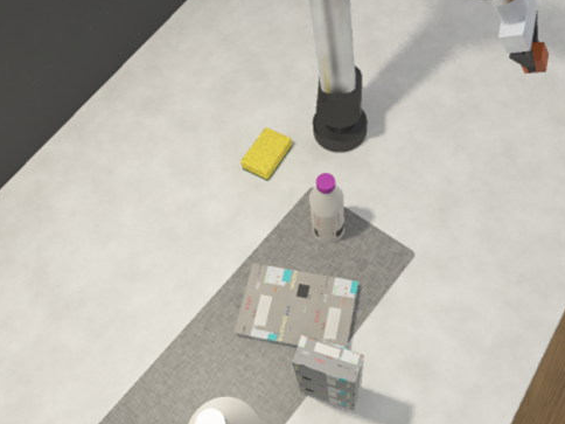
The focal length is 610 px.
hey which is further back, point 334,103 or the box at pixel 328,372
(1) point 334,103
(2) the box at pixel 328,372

1

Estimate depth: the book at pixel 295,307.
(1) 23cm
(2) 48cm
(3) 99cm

3

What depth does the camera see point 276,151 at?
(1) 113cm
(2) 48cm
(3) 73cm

1

